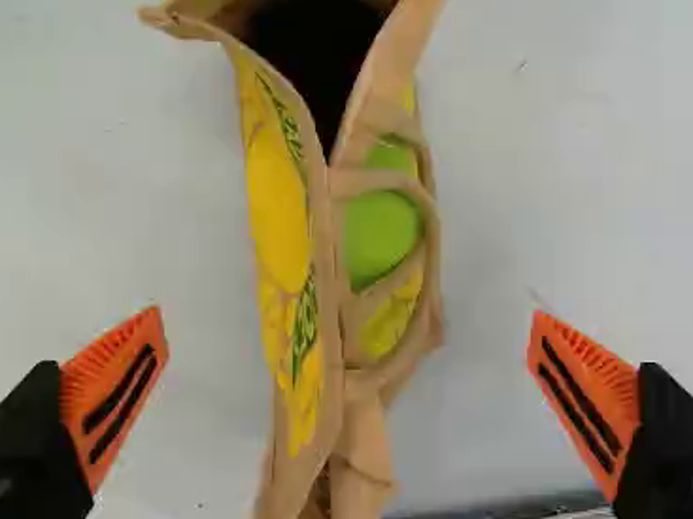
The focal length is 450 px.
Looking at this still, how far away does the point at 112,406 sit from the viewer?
14.1 centimetres

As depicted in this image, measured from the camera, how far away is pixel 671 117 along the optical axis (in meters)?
0.529

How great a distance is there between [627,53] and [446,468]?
0.587 metres

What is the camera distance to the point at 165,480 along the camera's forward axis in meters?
0.677

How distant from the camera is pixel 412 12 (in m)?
0.239

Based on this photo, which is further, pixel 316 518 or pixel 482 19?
pixel 482 19

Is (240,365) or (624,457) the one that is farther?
(240,365)

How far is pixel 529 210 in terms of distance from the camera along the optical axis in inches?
22.17

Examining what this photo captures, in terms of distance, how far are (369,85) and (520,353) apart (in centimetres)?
47.3

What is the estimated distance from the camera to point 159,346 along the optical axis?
0.182m

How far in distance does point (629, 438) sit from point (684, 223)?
57.0 cm

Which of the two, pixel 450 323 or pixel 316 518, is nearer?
pixel 316 518

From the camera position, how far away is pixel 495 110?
0.535 metres

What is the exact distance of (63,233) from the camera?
0.595 meters

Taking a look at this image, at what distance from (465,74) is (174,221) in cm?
40.9

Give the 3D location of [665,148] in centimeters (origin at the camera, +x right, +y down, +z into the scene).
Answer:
(39.1, -13.6, 53.8)

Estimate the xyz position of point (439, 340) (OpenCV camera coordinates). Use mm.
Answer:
(122, 105, 600)
